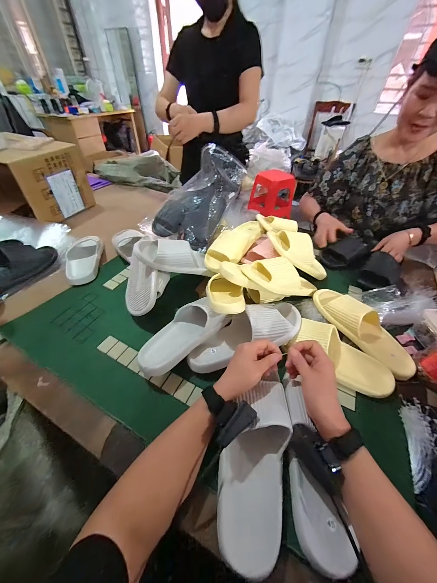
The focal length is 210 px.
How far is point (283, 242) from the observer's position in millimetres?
624

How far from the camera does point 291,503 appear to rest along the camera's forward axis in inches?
12.46

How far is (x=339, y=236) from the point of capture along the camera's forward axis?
83.1 centimetres

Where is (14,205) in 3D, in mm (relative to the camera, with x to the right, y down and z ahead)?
(-951, -399, 991)

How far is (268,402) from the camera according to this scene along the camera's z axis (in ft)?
1.220

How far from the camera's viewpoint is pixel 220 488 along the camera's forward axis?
325mm

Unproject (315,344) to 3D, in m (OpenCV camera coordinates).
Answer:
(0.177, 0.096, 0.386)

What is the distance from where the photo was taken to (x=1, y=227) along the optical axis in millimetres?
751

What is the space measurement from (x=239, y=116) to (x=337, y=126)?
198.2 cm

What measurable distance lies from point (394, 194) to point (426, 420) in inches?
30.57

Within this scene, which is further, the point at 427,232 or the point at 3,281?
the point at 427,232

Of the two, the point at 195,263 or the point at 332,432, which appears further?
the point at 195,263

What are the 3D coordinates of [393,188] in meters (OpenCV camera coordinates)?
(0.646, -0.380, 0.785)

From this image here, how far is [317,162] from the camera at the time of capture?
2.157 metres

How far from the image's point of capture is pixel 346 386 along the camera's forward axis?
45.5cm

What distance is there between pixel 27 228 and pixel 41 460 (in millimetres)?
738

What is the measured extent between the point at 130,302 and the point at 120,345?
4.22 inches

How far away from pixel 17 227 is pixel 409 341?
4.191 feet

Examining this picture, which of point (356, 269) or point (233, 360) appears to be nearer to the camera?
point (233, 360)

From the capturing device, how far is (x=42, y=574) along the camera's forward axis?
0.367 metres

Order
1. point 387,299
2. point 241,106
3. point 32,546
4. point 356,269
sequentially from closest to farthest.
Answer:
point 32,546 → point 387,299 → point 356,269 → point 241,106

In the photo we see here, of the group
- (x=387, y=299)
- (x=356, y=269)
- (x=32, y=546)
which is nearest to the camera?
(x=32, y=546)

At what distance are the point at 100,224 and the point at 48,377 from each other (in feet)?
4.005
